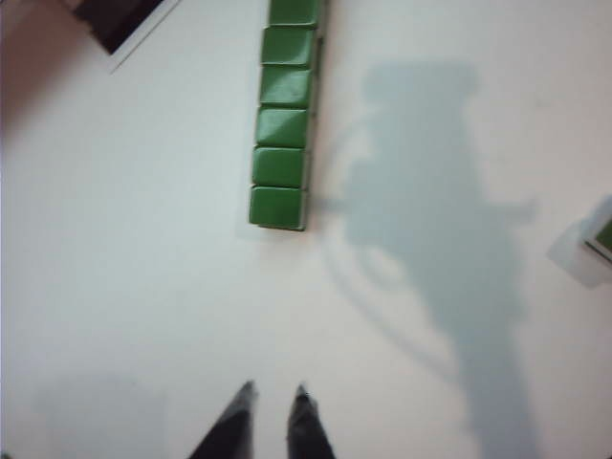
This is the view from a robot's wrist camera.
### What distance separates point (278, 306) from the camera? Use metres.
~0.394 metres

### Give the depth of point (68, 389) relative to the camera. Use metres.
~0.429 metres

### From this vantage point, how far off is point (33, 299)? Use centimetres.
~44.1 centimetres

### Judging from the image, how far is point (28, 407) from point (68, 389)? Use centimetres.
~5.1 centimetres

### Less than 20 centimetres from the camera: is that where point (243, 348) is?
no

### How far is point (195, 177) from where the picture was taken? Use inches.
~16.4 inches

